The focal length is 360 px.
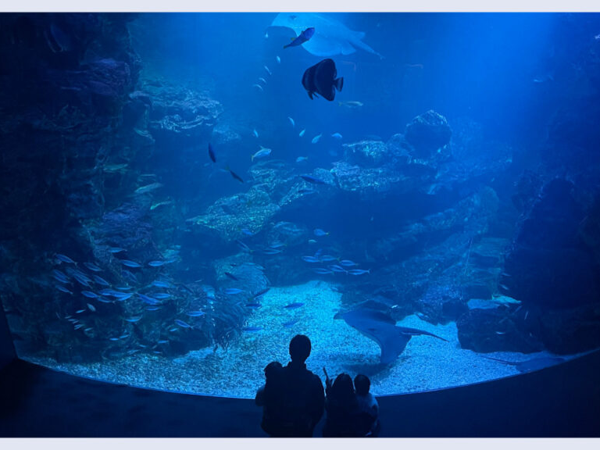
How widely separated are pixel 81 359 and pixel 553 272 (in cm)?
736

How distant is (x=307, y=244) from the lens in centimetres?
1077

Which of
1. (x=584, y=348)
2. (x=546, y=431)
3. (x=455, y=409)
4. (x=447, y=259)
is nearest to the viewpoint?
(x=546, y=431)

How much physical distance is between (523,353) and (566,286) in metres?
1.23

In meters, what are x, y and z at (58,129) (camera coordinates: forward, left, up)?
(5.63, 3.68, 1.46)

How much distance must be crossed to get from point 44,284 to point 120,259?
1187mm

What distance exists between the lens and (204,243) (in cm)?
1107

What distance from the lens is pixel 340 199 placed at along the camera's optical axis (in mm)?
10684

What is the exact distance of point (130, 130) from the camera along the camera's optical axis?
923 centimetres

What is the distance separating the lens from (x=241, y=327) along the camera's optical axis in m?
7.37

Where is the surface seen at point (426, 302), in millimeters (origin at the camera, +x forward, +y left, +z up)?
(8080, -2873, -1762)

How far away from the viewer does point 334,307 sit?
865 centimetres

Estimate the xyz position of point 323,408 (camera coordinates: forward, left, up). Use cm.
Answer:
(269, -18, -138)

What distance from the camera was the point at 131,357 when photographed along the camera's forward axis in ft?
19.1

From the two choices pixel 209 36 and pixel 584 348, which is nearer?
pixel 584 348

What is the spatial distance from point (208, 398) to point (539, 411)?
2932 millimetres

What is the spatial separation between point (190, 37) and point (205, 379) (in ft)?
53.0

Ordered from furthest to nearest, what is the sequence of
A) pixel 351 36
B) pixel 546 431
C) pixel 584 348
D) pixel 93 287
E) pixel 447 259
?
pixel 351 36 → pixel 447 259 → pixel 93 287 → pixel 584 348 → pixel 546 431

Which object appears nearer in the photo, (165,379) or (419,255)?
(165,379)

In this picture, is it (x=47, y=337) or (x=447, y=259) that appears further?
(x=447, y=259)

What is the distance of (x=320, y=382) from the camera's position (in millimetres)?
2651

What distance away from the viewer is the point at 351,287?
955 centimetres

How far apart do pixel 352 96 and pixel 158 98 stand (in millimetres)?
7756
